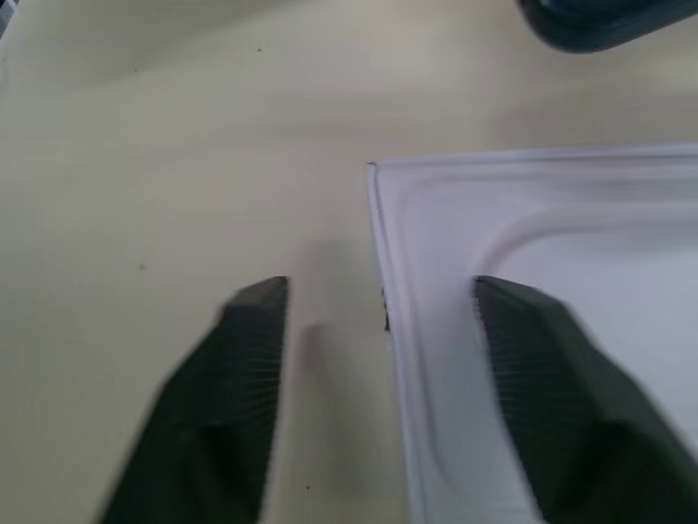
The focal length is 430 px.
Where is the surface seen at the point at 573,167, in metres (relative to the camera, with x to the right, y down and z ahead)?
(0.065, -0.026, 0.120)

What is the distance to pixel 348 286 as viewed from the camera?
0.111 meters

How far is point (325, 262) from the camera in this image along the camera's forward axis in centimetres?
10.9

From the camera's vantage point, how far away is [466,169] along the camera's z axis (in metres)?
0.126

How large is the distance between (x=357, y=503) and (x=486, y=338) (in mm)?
42

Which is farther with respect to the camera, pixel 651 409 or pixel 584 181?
pixel 584 181

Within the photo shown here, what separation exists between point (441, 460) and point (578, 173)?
0.280 feet

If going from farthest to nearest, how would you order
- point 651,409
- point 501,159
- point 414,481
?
point 501,159 → point 414,481 → point 651,409

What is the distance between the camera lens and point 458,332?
103mm

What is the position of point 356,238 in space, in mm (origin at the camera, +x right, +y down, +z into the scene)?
(3, -6, 115)

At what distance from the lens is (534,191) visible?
121 mm

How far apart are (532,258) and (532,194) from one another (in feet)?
0.065

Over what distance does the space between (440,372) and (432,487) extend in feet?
0.080

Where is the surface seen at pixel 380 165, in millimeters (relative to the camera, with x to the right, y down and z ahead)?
(10, -27, 123)

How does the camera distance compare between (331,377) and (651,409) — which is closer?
(651,409)

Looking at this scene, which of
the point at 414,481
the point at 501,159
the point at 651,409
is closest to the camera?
the point at 651,409

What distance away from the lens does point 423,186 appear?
12.2 centimetres

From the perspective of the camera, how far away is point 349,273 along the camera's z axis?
113 millimetres

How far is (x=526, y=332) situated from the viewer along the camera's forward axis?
3.01 inches

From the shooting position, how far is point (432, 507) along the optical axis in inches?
3.42

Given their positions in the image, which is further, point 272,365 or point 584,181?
point 584,181
